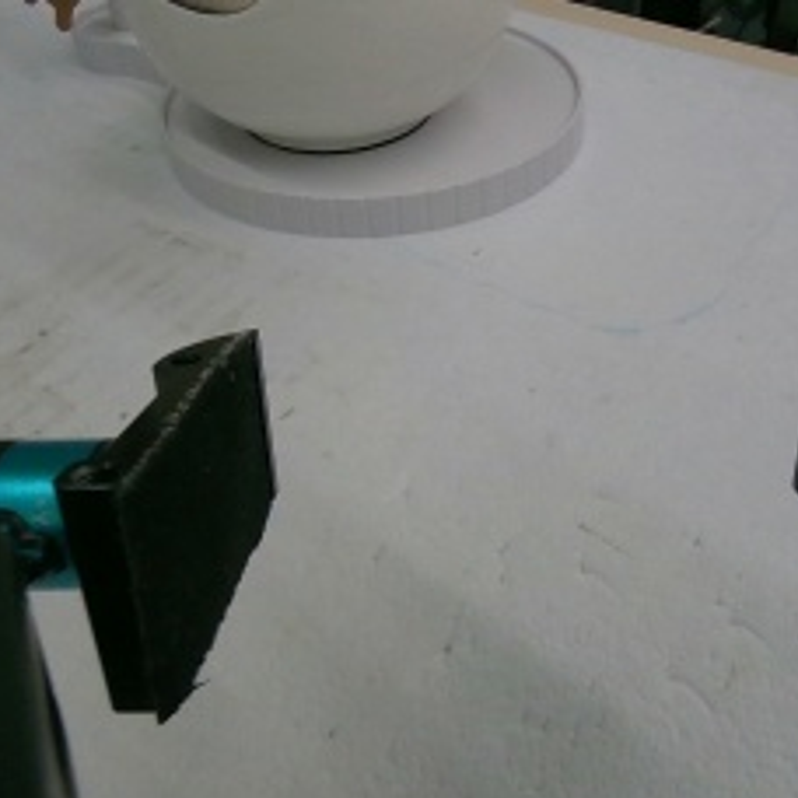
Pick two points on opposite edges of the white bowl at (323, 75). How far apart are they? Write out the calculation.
Actual span ~ 10.3 cm
Edges: (162, 75), (477, 75)
Span in the image = 477 - 162 = 315 px
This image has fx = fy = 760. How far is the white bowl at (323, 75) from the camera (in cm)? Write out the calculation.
Distance from the camera = focal length * actual span / span in the image = 760 * 10.3 / 315 = 24.9 cm
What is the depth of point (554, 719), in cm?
14.7
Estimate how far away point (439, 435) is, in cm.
19.5
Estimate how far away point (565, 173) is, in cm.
28.7
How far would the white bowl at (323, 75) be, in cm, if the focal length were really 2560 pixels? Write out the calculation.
Distance from the camera = focal length * actual span / span in the image = 2560 * 10.3 / 315 = 83.7 cm
